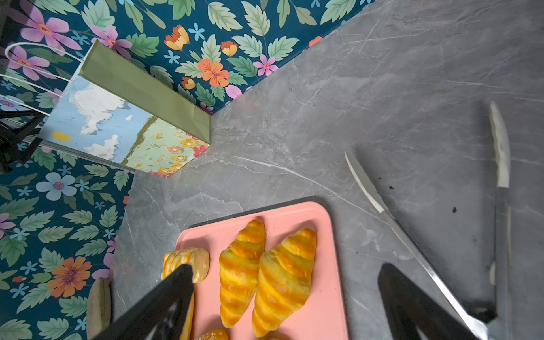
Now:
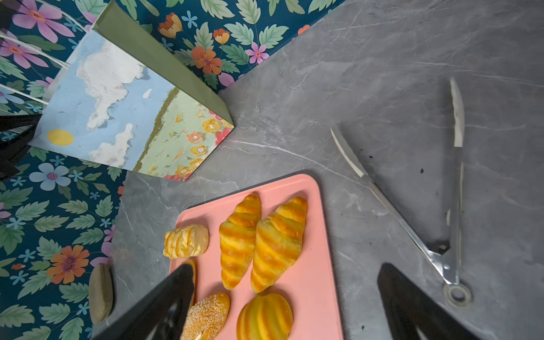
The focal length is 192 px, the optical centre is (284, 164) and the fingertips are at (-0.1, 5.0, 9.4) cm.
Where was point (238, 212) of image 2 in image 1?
[240, 240]
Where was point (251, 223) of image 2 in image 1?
[254, 255]
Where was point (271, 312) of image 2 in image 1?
out of view
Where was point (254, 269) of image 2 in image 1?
[255, 310]
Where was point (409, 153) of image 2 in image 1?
[438, 187]
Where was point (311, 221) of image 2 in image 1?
[321, 258]
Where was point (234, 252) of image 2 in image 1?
[234, 286]
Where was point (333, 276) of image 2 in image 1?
[347, 328]
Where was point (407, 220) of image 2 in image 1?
[437, 271]
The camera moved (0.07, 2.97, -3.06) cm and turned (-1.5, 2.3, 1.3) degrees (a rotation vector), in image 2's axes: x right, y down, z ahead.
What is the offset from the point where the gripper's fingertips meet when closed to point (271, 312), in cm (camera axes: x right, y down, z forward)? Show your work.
In image 1: out of view, so can't triangulate
Depth by eye ≈ 26.5 cm
Right of the camera ≈ -1.9 cm
Down from the camera ≈ 19.3 cm
Offset = (right, down, depth) - fingertips = (-1.9, 19.3, 26.5) - (-0.1, 5.0, 9.4) = (-1.8, 14.3, 17.1) cm
Is that point where the fingertips would close? no
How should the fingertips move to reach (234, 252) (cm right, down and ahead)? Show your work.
In image 1: (234, 286)
Lens distortion: small
With the camera's turn undone = (234, 286) rotated by (1.5, -2.3, -1.3) degrees = (229, 282)
Disparity in y = 282 - 252 = 30 px
Pixels from centre = 282 - 164 = 118 px
Depth = (focal length * move down - pixels from centre * move ahead) / disparity = (192 * 2.97 - 118 * (-3.06)) / 30 = (570.24 - (-361.08)) / 30 = 931.32 / 30 = 31.0 cm
Right of the camera ≈ -8.1 cm
Down from the camera ≈ 13.4 cm
Offset = (right, down, depth) - fingertips = (-8.1, 13.4, 31.0) - (-0.1, 5.0, 9.4) = (-8.0, 8.4, 21.6) cm
Is that point where the fingertips would close? no
